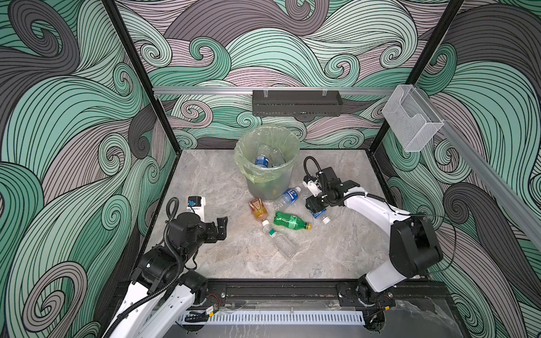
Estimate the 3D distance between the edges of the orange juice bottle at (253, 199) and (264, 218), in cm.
10.2
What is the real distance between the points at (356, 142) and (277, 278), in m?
0.889
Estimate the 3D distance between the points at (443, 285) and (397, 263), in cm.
51.6
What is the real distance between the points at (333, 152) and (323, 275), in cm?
68.2
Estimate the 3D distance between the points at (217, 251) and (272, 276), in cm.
24.5
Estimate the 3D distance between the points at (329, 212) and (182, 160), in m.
0.853
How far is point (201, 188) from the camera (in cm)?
106.4
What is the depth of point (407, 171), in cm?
98.2
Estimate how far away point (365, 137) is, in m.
1.214
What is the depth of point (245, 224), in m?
0.935
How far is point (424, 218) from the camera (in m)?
0.464
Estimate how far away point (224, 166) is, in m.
1.154
